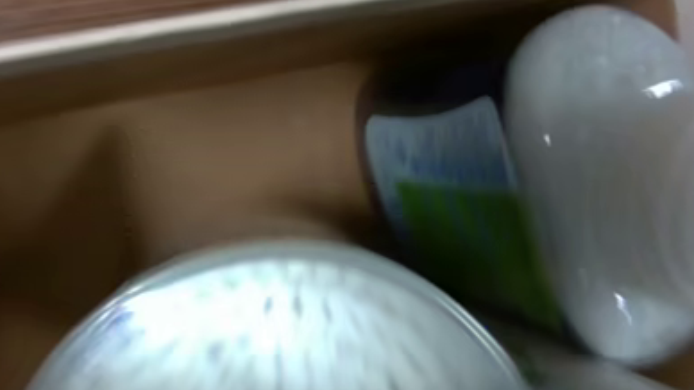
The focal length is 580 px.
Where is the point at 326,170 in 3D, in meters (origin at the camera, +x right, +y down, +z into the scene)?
(-0.008, -0.009, 0.213)

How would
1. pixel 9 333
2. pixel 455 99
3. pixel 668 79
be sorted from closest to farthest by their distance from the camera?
pixel 668 79 → pixel 455 99 → pixel 9 333

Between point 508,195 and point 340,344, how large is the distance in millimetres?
64

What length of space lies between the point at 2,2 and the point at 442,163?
144 millimetres

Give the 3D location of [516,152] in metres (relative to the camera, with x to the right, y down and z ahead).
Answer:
(0.035, -0.009, 0.126)

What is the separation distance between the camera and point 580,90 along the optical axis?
120 millimetres

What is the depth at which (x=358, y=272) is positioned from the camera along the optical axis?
0.290 feet

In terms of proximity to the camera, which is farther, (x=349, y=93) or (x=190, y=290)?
(x=349, y=93)

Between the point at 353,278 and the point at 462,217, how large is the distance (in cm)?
7.8

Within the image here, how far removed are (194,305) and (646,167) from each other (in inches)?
3.16

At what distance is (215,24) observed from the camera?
10.0 centimetres

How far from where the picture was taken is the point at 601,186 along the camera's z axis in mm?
113

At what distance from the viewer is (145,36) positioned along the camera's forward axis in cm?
9.7

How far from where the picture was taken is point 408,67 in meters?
0.212

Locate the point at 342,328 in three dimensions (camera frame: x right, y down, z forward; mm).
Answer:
(-1, 20, 85)

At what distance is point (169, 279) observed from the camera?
0.274ft

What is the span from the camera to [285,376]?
8.2 cm

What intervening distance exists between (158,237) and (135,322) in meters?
0.118

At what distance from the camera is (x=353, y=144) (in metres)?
0.215

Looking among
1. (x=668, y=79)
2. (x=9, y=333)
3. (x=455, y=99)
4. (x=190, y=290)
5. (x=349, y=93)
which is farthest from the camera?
(x=349, y=93)

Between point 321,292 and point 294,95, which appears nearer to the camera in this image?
point 321,292

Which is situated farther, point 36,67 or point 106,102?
point 106,102

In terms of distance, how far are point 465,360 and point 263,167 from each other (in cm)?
13.1
